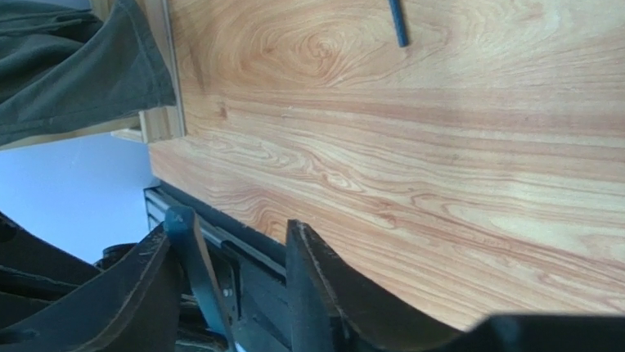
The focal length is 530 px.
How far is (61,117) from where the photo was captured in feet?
1.61

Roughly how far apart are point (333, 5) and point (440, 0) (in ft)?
0.31

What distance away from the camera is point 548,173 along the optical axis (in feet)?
0.80

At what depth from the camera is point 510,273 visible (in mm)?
271

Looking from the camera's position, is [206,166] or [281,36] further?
[206,166]

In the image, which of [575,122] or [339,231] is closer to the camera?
[575,122]

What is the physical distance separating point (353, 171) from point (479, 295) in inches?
4.52

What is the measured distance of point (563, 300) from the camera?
25.0cm

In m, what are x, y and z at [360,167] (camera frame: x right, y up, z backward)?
(0.030, 0.006, -0.358)

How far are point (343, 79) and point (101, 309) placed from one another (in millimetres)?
292

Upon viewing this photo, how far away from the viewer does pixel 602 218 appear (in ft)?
0.75

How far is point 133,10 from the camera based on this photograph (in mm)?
572

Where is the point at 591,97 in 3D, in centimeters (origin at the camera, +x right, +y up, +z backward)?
(10.7, 3.1, -22.1)

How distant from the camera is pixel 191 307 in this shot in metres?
0.17

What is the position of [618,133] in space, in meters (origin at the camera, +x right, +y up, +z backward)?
(0.113, 0.016, -0.215)

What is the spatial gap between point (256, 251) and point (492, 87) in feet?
1.18

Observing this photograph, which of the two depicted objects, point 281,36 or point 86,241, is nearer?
point 281,36

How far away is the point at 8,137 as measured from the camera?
1.534 ft

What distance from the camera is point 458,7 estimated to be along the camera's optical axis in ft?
0.87

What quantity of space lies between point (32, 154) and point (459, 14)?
2.466 ft

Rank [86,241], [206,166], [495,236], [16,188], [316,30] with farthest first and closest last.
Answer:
[86,241], [16,188], [206,166], [316,30], [495,236]

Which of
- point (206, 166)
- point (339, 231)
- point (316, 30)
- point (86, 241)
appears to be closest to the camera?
point (316, 30)

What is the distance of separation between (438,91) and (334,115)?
9.8 cm
